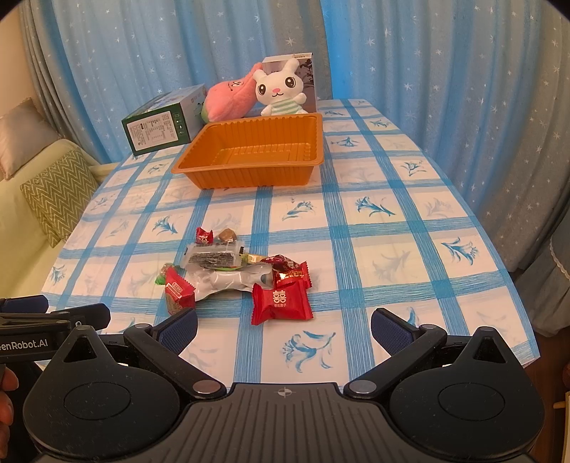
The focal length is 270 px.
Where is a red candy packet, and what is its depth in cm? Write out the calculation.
Position in the image: (288, 302)
Edges: (253, 304), (307, 299)
Size in pixels = √((307 - 253)² + (304 - 299)²) = 54 px
True size ≈ 6.2 cm
Depth = focal length × true size / size in pixels = 270 × 6.2 / 54 = 31.0 cm
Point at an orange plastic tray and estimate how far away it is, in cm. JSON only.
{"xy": [270, 150], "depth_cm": 57.4}
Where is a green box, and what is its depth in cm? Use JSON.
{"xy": [167, 121], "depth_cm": 63.7}
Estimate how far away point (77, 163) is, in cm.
103.9
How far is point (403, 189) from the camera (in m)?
0.435
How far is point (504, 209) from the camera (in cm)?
94.6
